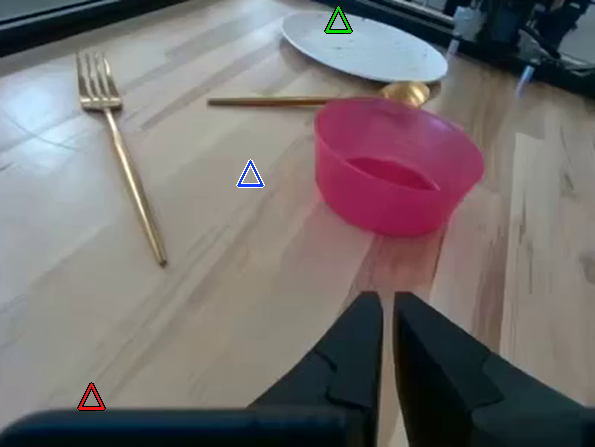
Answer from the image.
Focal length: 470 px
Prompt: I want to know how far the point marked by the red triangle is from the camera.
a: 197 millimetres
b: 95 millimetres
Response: a

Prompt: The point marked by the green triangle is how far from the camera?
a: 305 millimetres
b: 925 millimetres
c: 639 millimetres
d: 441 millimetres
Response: c

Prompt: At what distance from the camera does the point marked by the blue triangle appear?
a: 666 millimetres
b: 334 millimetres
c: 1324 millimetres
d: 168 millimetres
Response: b

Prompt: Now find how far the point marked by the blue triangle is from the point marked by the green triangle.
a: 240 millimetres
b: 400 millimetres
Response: b

